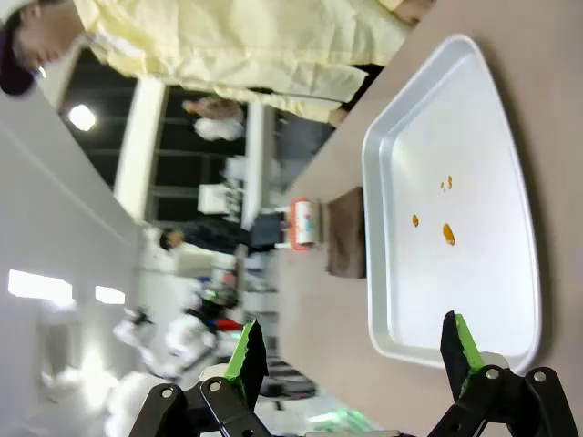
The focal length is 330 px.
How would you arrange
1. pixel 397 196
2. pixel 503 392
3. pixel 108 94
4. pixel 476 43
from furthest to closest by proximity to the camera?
pixel 108 94 > pixel 397 196 > pixel 476 43 > pixel 503 392

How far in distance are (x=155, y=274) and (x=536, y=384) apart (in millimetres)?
6045

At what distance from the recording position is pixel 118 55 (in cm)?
57.8

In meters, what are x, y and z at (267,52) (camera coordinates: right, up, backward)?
(-0.039, 0.349, -0.596)

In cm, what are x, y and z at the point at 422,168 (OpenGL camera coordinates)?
(18.0, 7.9, -41.2)

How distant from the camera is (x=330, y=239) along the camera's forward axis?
2.325 feet

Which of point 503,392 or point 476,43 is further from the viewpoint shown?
point 476,43

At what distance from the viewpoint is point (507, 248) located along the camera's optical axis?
26.8 centimetres

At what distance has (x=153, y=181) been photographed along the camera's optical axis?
18.803 feet

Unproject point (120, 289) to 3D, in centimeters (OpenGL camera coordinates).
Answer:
(-249.2, -92.0, -451.9)

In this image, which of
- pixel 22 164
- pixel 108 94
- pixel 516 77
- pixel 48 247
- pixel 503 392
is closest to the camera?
pixel 503 392

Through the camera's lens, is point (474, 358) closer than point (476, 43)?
Yes

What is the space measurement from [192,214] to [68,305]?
338.3 cm

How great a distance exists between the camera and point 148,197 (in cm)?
571.2

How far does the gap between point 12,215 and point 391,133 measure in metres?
2.443

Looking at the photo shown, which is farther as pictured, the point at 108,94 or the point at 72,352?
the point at 108,94

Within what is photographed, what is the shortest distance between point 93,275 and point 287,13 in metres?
3.810

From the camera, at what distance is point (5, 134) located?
1577mm

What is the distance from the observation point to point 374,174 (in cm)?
52.4

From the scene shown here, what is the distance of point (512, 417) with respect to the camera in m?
0.069

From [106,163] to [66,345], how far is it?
3601 mm

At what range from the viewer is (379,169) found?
20.64 inches

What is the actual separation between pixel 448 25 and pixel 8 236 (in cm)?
256.2
